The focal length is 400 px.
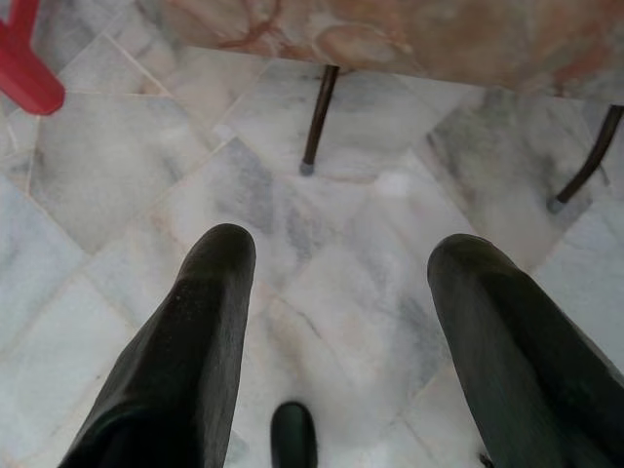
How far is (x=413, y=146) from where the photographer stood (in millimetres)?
743

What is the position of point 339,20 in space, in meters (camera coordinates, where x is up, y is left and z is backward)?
(0.234, -0.028, -0.433)

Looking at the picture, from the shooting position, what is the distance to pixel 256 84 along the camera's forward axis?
760 mm

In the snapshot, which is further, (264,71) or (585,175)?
(264,71)

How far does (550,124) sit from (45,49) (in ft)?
3.305

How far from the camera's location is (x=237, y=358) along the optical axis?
0.087 metres

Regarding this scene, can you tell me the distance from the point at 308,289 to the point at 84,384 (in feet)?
1.279

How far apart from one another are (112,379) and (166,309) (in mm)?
13

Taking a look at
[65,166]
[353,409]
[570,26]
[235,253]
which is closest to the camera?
[235,253]

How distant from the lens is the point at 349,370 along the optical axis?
0.648 meters

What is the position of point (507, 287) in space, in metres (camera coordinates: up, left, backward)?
(-0.010, -0.036, -0.074)

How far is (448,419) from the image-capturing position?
24.96 inches

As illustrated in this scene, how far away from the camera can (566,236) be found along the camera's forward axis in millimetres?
708

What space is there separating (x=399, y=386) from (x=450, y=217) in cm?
30.5

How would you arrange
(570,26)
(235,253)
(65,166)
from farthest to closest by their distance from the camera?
1. (65,166)
2. (570,26)
3. (235,253)

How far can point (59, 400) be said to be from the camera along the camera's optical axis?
625 millimetres

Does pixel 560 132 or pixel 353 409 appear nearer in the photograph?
pixel 353 409

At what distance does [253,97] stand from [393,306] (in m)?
0.466

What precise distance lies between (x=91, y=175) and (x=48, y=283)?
0.200 m

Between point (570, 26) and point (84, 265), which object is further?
point (84, 265)

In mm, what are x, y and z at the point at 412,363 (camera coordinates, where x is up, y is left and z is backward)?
(-214, -163, -652)

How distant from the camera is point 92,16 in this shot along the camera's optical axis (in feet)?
2.621

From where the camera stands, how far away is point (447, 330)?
3.71 inches
